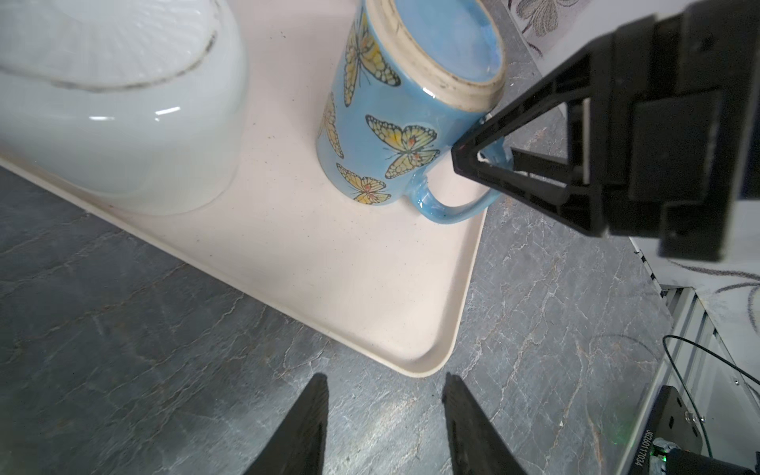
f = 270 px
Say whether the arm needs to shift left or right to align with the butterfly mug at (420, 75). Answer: right
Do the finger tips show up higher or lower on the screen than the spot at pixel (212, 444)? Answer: higher
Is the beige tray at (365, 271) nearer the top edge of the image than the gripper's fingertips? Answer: yes
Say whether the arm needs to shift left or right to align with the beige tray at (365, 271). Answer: left
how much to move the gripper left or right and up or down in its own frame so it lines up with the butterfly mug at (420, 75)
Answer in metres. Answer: 0.02 to the right, then 0.09 up
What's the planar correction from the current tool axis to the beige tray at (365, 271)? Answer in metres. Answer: 0.01 to the left, then 0.02 down
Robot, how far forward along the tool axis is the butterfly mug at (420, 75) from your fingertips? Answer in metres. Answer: 0.07
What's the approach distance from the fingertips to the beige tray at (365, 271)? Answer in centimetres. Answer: 10
